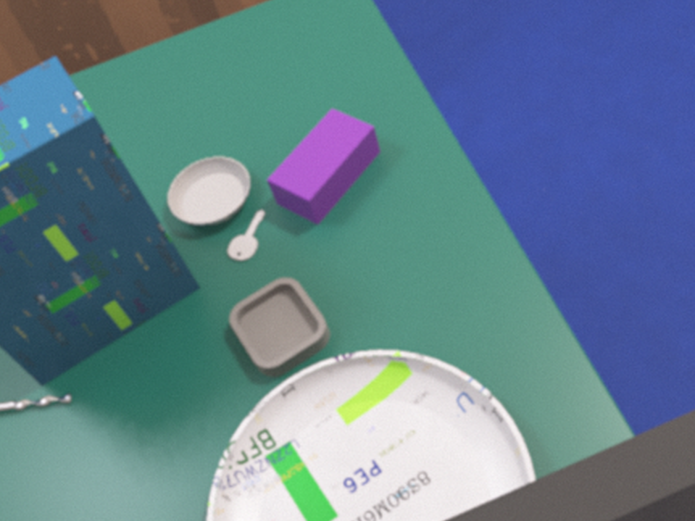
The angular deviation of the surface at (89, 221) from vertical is 0 deg.
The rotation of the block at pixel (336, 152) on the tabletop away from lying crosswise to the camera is 53 deg.
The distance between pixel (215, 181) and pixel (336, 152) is 132 mm.
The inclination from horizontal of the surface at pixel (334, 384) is 30 deg.
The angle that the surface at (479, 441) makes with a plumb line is 69 deg.
